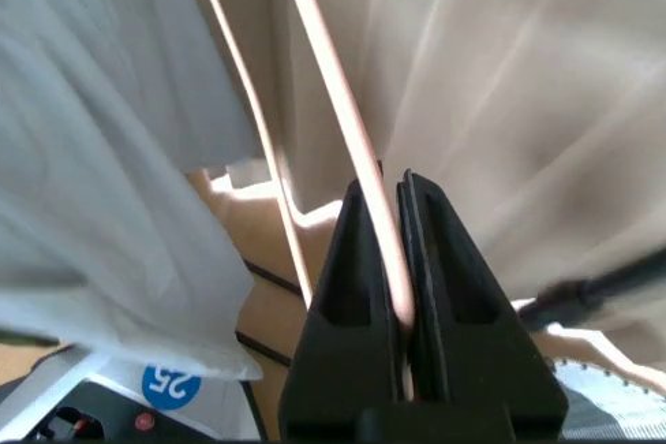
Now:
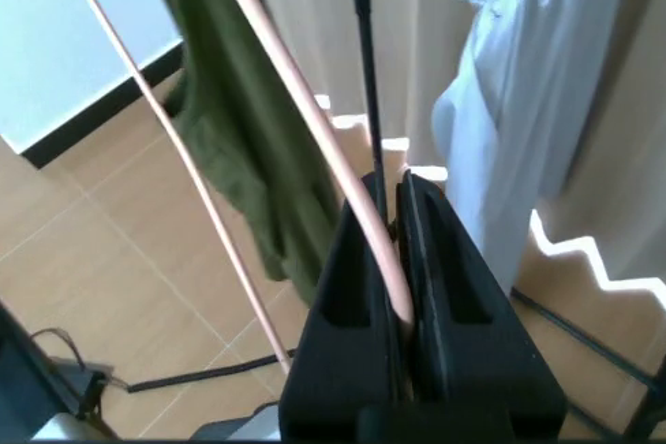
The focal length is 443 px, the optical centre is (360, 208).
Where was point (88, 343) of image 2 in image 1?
out of view
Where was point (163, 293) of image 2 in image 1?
out of view
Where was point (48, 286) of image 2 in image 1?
out of view
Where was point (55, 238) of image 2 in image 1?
out of view
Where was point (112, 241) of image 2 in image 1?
out of view
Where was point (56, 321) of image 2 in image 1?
out of view
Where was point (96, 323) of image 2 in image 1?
out of view
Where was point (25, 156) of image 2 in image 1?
out of view
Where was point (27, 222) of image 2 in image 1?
out of view
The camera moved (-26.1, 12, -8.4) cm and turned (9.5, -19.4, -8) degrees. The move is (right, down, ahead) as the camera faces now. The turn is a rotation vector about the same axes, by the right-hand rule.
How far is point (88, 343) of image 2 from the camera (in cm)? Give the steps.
Match in image 1: out of view, so can't triangulate
Depth ≈ 124.0 cm
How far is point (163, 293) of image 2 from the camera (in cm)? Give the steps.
Match in image 1: out of view, so can't triangulate
Depth ≈ 128.7 cm
